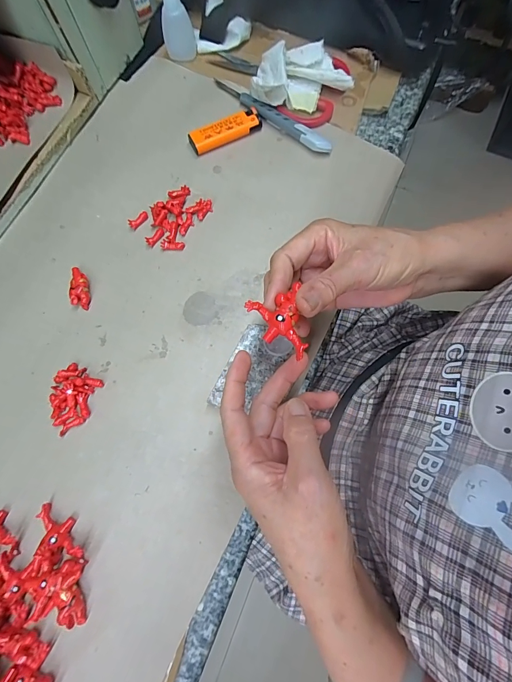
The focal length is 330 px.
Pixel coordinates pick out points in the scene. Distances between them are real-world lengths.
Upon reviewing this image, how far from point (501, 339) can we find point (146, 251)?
31.0cm

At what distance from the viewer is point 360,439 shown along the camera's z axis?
1.107 feet

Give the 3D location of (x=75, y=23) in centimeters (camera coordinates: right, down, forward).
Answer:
(-17.8, -31.3, 32.6)

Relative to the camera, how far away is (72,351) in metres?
0.316

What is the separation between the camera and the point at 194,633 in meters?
0.267

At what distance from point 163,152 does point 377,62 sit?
27.2cm

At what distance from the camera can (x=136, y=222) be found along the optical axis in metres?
0.345

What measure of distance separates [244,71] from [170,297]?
0.964 feet

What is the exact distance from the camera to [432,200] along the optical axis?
4.146ft

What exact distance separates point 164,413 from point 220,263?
0.514 feet

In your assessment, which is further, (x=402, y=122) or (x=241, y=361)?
(x=402, y=122)

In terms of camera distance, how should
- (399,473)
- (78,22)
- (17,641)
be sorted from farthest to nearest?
1. (78,22)
2. (17,641)
3. (399,473)

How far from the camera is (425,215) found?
4.215 feet

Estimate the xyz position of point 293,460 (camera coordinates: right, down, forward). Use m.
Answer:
(0.022, 0.071, 0.196)

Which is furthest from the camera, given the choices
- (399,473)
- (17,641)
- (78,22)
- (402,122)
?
(402,122)

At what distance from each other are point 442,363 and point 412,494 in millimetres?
88

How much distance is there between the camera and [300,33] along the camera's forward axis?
0.423 meters

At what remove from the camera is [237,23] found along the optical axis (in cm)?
38.7

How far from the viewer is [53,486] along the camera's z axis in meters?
0.288

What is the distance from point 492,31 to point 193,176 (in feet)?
4.845

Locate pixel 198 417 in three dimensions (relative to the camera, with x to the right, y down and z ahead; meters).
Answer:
(-0.052, 0.069, 0.300)

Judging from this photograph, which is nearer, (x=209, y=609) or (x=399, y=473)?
(x=399, y=473)

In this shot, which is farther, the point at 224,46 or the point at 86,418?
the point at 224,46
